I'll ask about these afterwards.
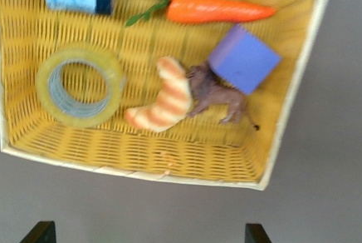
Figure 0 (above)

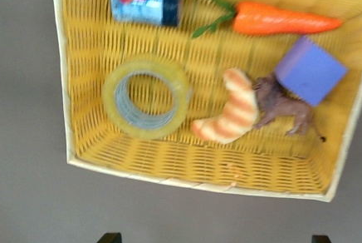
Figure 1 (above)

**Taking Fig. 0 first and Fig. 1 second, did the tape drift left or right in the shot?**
right

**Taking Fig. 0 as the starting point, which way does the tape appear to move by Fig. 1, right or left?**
right

